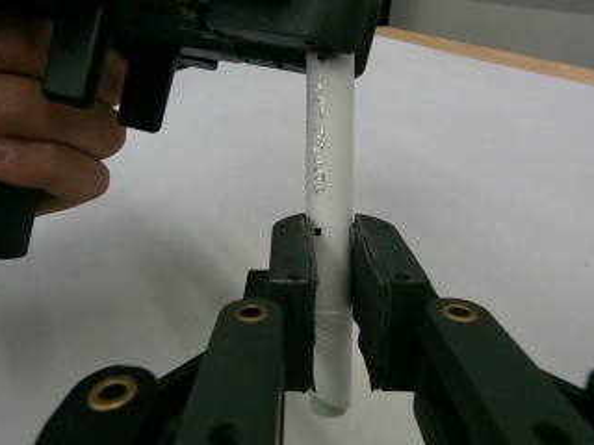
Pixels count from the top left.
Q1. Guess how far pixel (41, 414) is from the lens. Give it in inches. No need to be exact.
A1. I'd say 7in.

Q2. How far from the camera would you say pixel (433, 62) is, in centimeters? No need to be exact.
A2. It's 45cm away.

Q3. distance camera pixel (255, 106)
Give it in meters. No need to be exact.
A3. The camera is 0.40m from pixel (255, 106).

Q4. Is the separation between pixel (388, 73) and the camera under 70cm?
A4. yes

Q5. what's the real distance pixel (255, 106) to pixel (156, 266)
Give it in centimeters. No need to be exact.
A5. Straight line: 22cm.

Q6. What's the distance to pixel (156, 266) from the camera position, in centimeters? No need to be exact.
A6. Approximately 23cm.

